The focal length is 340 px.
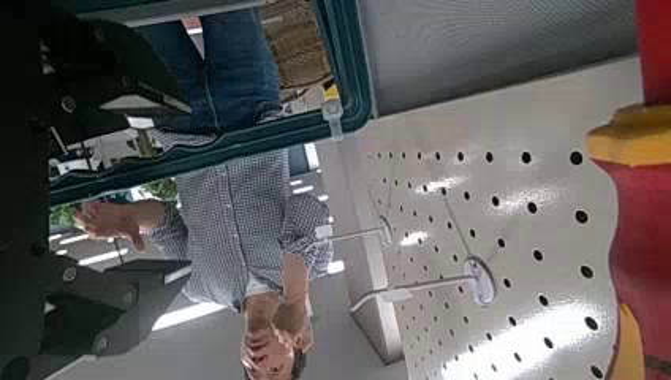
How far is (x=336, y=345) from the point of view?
2932 millimetres

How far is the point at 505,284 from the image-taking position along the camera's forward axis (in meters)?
0.233

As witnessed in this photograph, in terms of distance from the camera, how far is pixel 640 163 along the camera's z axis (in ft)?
0.169

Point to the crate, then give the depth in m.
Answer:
(342, 87), 0.143 m

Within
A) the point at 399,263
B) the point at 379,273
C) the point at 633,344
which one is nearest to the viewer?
the point at 633,344

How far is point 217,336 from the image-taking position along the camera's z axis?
338.1 cm

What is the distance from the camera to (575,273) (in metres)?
0.176

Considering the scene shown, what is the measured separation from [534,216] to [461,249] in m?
0.087

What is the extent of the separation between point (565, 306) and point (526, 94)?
117mm

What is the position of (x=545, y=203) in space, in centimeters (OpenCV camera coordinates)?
(11.1, 0.5, 18.3)

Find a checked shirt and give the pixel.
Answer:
(238, 222)

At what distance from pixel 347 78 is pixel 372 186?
292 mm

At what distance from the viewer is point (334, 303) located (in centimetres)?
353.7

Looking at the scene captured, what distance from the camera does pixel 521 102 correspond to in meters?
0.181

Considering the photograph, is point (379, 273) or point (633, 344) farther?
point (379, 273)

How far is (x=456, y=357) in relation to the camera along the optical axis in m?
0.336

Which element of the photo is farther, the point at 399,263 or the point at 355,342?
the point at 355,342

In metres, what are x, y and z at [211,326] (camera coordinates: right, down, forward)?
(-1.313, 1.385, 3.554)

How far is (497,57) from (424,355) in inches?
13.51
